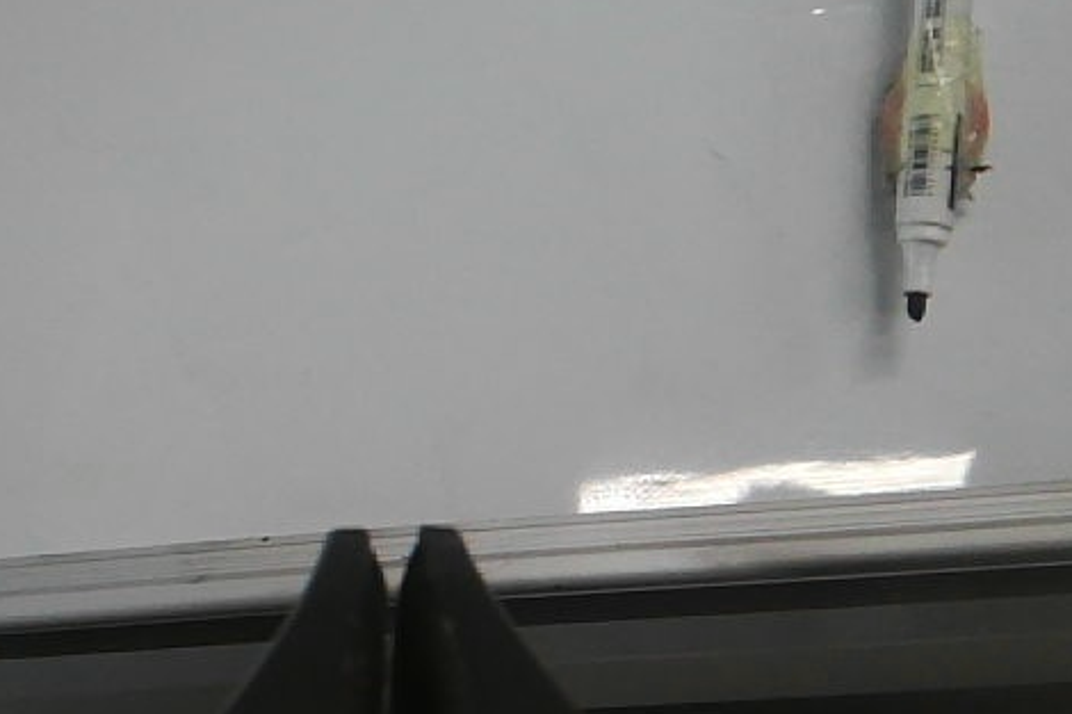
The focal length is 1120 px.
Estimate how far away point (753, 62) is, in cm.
34.6
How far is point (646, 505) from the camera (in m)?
0.316
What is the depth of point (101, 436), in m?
0.335
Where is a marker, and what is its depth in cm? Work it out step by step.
Location: (940, 147)
Endpoints: (903, 86), (978, 91)
Apparent size = √((978 - 903)² + (91 - 86)²) = 75 px
Physical size ≈ 2.0 cm
Depth = focal length × physical size / apparent size = 1120 × 2.0 / 75 = 29.9 cm
